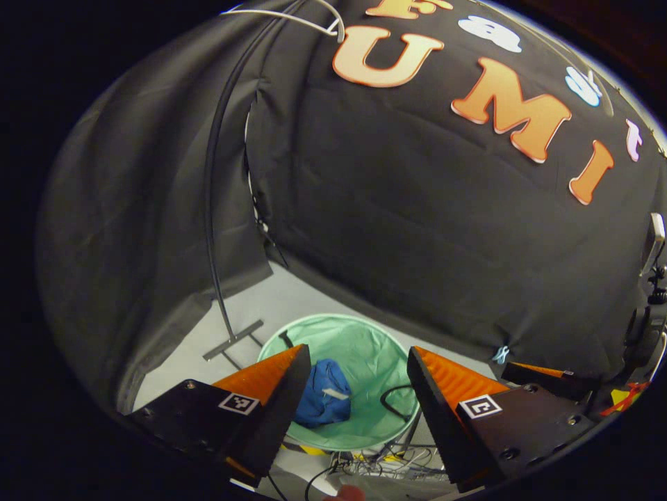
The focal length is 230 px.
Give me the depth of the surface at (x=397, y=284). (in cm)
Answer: 90.1
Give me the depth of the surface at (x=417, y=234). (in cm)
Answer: 74.7
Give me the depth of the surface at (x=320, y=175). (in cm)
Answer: 77.9
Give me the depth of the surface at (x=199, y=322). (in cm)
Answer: 71.7
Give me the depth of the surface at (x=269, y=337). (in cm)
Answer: 77.1
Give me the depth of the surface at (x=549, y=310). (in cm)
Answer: 64.0
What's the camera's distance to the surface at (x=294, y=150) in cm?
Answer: 77.0
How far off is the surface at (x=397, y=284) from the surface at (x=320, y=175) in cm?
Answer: 58.7
